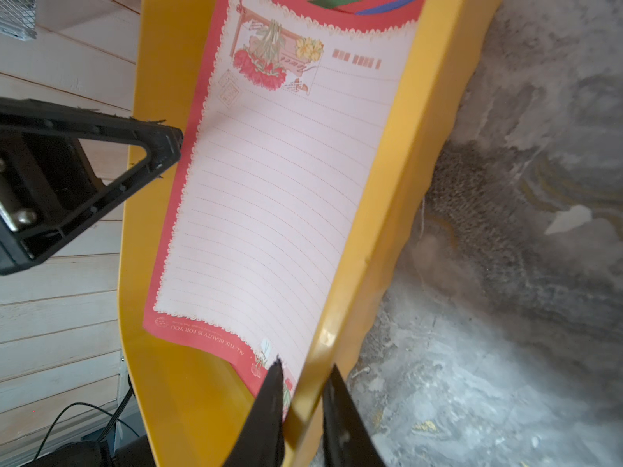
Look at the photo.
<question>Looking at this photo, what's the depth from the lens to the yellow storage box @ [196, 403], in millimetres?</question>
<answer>Somewhere near 214 mm.</answer>
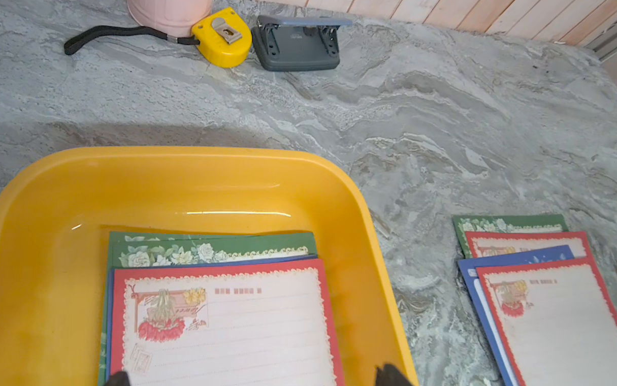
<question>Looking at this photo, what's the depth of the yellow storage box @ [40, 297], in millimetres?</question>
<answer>Somewhere near 202 mm.</answer>
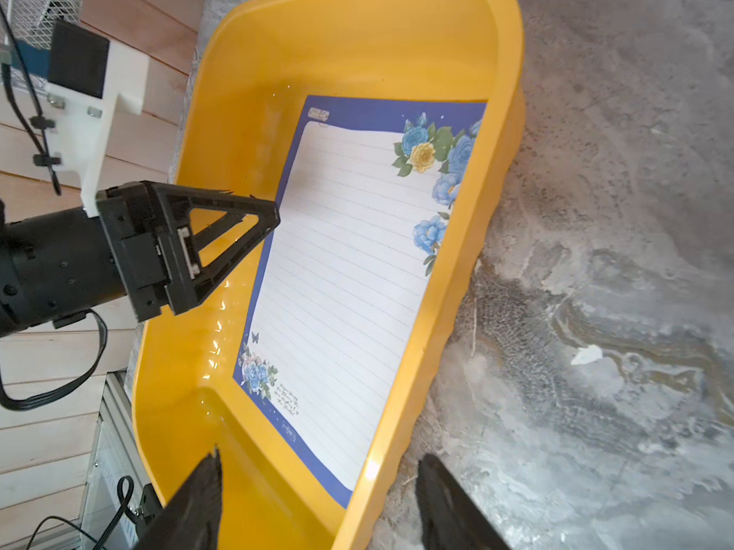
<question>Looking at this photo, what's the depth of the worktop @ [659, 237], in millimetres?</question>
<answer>Somewhere near 165 mm.</answer>
